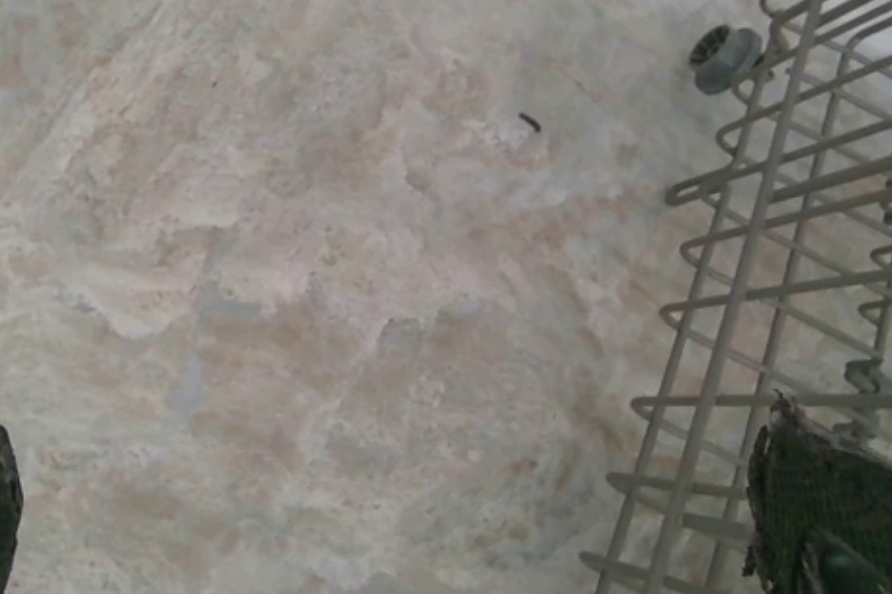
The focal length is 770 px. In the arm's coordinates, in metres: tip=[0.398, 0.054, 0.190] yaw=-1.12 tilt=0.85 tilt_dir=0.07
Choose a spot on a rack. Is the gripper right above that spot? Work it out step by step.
Rack: at (849, 276)
Where the gripper would land: (173, 445)
Gap right in the picture ≈ 0.308 m
Gap up in the picture ≈ 0.074 m
Picture right, in the arm's axes = (cos(yaw), sin(yaw)) = (cos(-1.12), sin(-1.12)) = (0.436, -0.900)
Picture up, in the arm's axes = (-sin(yaw), cos(yaw)) = (0.900, 0.436)
Move = gap right × picture right + gap up × picture up = 0.308 × (0.436, -0.900) + 0.074 × (0.900, 0.436) = (0.201, -0.245) m
New position = tip + move = (0.398, 0.054) + (0.201, -0.245) = (0.599, -0.191) m
Distance to move = √(0.201² + (-0.245)²) = 0.317 m
Lined up (within 0.02 m)? 0.317 ≥ 0.02, so no
